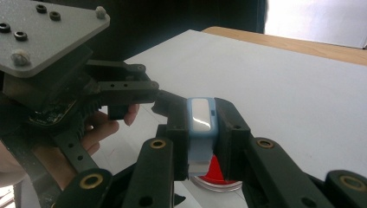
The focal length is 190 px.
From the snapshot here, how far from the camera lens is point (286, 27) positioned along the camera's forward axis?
59.38 inches

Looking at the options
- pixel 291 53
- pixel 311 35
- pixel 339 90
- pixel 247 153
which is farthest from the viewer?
pixel 311 35

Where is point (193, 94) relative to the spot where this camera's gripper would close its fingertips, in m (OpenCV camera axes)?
(0.009, -0.022, 0.220)

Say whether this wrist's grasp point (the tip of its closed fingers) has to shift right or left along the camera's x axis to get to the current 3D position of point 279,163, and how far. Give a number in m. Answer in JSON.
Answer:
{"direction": "right", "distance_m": 0.021}

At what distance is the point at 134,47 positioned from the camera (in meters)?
1.176

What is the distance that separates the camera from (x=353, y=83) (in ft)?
0.893

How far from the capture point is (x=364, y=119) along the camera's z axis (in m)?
0.224

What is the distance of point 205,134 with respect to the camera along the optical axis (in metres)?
0.080

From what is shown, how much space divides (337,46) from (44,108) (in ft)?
1.677

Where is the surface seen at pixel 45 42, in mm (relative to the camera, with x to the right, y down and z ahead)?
(-68, -30, 92)

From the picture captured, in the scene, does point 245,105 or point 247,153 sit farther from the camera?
point 245,105

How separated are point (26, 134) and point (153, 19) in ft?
3.881

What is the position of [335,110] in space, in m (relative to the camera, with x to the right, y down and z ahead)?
(0.198, 0.009, 0.242)

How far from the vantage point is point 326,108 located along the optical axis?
0.813ft

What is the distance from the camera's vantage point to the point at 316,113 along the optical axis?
0.246 meters

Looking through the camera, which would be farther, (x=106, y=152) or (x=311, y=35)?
(x=311, y=35)

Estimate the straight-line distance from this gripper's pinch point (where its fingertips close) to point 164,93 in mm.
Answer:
53

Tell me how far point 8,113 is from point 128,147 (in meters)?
0.175

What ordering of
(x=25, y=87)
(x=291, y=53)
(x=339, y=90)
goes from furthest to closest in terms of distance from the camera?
1. (x=291, y=53)
2. (x=339, y=90)
3. (x=25, y=87)

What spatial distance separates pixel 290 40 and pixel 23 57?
511 millimetres

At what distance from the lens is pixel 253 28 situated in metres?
1.285

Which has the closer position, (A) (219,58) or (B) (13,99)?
(B) (13,99)

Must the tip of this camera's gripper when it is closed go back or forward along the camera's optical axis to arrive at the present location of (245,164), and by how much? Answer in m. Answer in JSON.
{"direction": "back", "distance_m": 0.039}

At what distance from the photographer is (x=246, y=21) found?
4.214 ft

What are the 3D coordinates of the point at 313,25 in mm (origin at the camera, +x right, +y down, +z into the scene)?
(959, -573, 1369)

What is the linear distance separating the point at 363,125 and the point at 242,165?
0.774 ft

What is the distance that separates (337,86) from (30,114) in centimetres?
36.0
